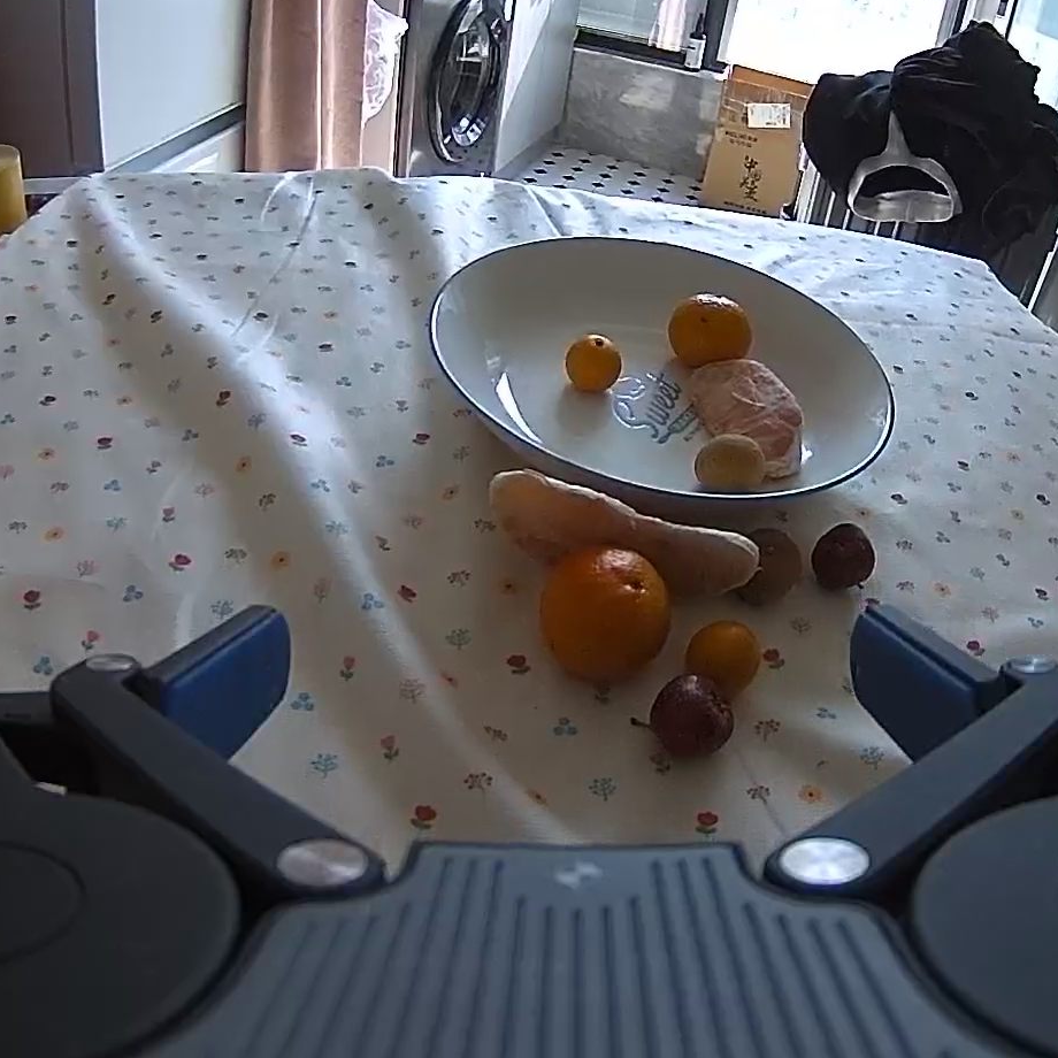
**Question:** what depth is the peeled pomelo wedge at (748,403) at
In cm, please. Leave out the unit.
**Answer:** 37.0

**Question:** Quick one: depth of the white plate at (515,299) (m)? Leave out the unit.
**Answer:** 0.413

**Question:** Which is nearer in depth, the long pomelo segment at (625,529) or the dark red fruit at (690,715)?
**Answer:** dark red fruit

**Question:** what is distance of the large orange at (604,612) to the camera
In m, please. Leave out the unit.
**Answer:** 0.251

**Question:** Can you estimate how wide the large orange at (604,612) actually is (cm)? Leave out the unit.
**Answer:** 4.1

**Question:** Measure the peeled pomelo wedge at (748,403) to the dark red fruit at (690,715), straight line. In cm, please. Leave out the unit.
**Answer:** 16.6

